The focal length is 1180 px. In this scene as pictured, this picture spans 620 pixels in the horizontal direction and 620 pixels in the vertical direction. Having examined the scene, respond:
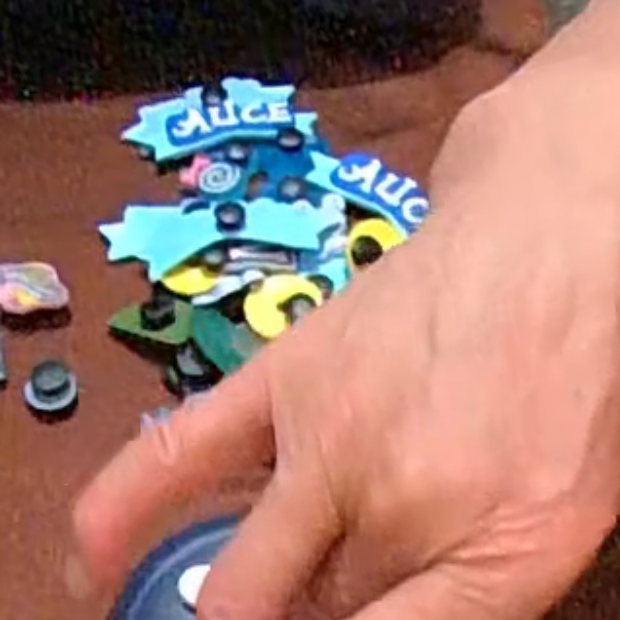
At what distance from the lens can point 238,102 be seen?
0.437m

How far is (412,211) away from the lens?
0.410 m

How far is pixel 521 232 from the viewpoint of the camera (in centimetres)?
23.2

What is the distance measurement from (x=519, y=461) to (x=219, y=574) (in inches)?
2.37

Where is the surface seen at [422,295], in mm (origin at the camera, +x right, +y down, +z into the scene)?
(21, -3, 226)

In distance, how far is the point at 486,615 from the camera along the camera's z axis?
20.8cm

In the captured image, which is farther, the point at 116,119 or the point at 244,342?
the point at 116,119

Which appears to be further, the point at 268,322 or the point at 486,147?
the point at 268,322

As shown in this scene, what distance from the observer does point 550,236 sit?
0.756 feet

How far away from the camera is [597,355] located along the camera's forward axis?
0.712ft

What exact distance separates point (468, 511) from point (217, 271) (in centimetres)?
19.6

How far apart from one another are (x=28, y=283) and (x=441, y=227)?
18.9 centimetres

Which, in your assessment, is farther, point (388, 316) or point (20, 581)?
point (20, 581)

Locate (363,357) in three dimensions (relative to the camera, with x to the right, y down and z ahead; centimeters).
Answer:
(1.0, 0.9, 22.2)

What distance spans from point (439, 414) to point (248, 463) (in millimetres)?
38

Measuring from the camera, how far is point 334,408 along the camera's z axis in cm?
21.9

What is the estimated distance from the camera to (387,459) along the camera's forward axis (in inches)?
8.24

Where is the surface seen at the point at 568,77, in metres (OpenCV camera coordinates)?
(0.056, -0.050, 0.254)

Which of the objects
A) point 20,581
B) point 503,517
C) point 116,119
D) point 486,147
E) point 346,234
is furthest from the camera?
point 116,119

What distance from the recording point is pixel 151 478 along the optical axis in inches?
8.68

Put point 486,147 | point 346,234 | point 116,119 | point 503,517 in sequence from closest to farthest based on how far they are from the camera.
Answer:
point 503,517 → point 486,147 → point 346,234 → point 116,119

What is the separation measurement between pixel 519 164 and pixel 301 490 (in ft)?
0.261
